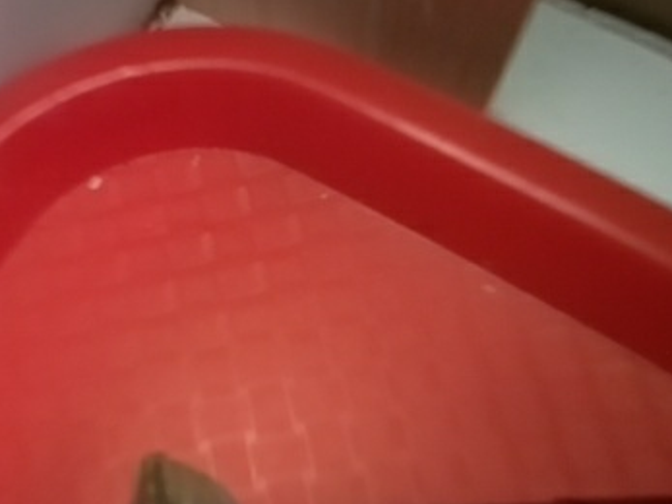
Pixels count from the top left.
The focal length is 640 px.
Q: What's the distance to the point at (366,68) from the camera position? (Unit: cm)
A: ~12.3 centimeters
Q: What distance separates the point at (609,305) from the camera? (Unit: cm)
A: ~11.7 centimeters
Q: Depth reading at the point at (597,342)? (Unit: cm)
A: ~12.1 centimeters
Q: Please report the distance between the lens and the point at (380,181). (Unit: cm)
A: ~12.5 centimeters
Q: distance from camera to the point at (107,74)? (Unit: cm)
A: ~12.4 centimeters
